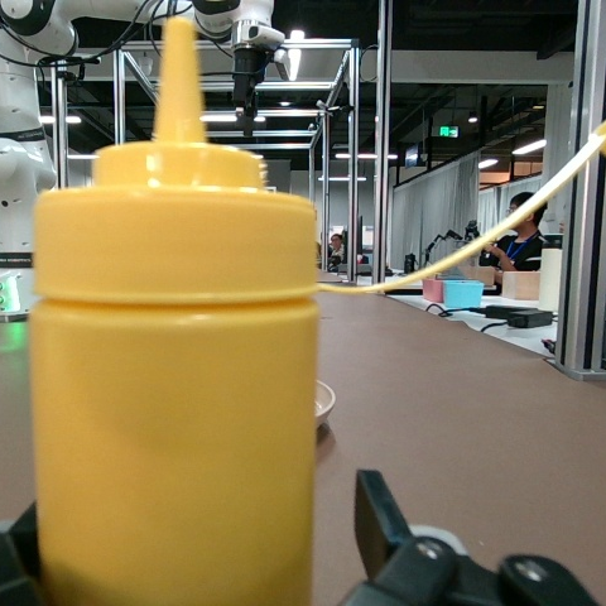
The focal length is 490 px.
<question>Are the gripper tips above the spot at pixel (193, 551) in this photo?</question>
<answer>Yes.</answer>
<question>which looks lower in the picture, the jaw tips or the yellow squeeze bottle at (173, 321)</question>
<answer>The jaw tips are lower in the picture.</answer>
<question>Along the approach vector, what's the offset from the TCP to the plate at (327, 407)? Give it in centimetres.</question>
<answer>24.3 centimetres along the approach axis.</answer>
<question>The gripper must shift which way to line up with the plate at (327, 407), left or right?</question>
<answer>Right!</answer>
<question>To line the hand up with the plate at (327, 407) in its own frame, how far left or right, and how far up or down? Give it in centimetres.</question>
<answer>It's 7.1 centimetres to the right and 5.5 centimetres down.</answer>
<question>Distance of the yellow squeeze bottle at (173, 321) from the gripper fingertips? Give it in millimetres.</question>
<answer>The gap is 100 millimetres.</answer>
